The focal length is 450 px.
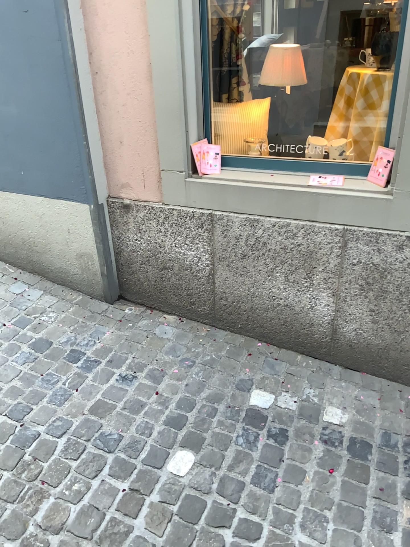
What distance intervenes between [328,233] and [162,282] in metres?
0.96

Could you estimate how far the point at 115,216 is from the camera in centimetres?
245

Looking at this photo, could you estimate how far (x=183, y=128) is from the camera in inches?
82.0

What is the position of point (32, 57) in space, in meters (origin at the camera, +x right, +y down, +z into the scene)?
(-0.81, -0.99, 2.13)

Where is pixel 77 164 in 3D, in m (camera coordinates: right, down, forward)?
(-0.65, -0.52, 2.31)

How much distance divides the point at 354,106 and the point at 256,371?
1360 millimetres

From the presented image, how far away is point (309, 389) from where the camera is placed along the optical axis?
2.11 metres

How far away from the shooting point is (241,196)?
2115 millimetres

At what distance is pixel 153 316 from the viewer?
8.36 feet

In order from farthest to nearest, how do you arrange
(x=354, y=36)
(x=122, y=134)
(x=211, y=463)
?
(x=354, y=36) → (x=122, y=134) → (x=211, y=463)

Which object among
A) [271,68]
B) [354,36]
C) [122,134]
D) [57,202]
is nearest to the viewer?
[271,68]

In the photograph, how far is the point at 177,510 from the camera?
62.0 inches

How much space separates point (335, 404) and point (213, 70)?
170 centimetres

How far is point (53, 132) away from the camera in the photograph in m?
2.28

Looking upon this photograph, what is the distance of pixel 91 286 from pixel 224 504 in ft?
4.81

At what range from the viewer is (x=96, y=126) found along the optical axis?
2.23m

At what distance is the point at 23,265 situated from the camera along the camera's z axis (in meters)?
2.84

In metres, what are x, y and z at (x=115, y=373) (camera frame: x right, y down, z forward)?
(-0.42, 0.50, 2.15)

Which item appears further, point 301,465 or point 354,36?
point 354,36

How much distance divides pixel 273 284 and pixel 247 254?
19 centimetres

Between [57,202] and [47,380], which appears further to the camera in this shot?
[57,202]

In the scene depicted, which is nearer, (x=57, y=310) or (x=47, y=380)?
(x=47, y=380)

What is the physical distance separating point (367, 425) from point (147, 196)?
1.48 metres
